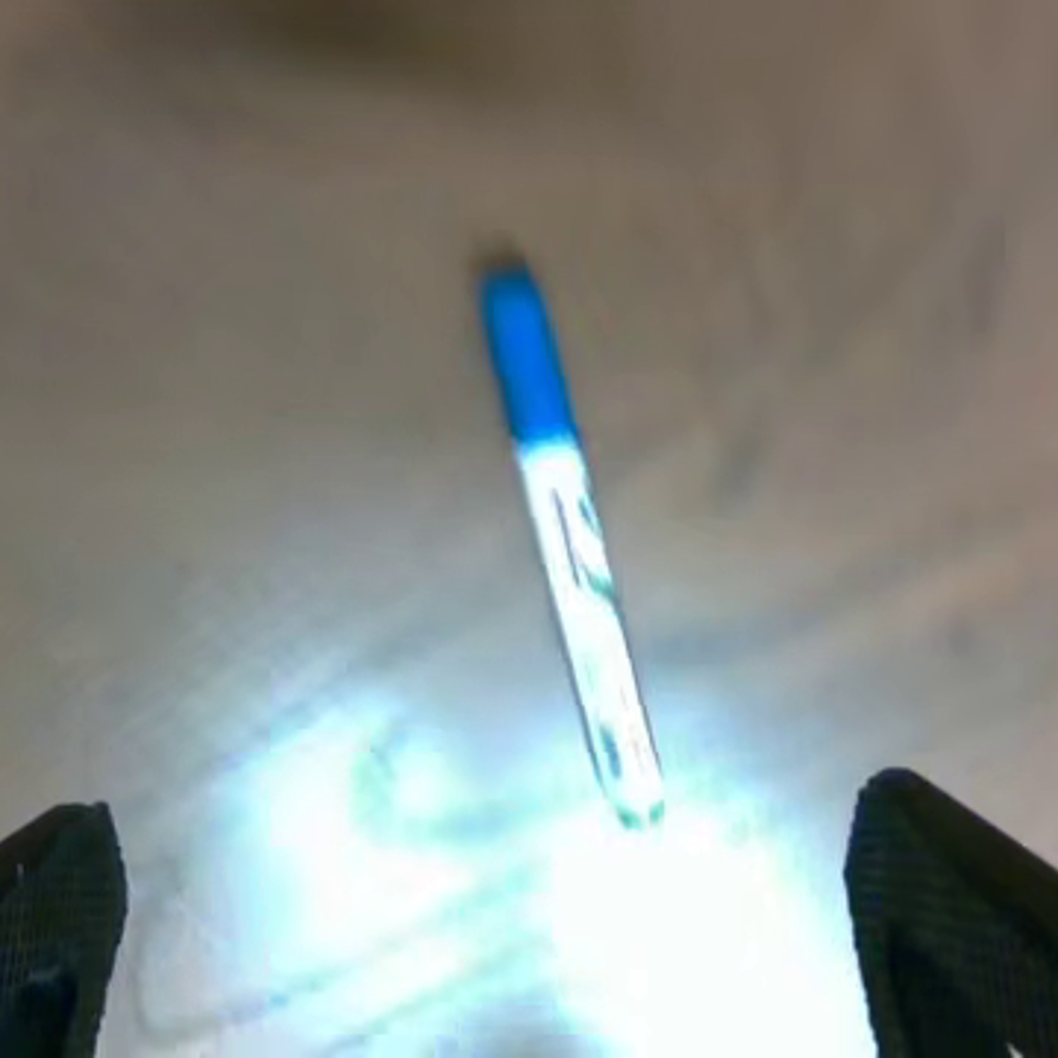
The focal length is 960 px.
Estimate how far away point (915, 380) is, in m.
0.233
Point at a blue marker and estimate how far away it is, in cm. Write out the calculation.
Location: (527, 362)
Endpoints: (502, 262), (640, 824)
Size in the image = sqrt((640 - 502)**2 + (824 - 262)**2) = 579 px
Real size ~ 14.3 cm
Depth = focal length * real size / size in the image = 960 * 14.3 / 579 = 23.7 cm
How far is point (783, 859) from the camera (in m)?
0.260
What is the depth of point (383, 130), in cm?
22.0
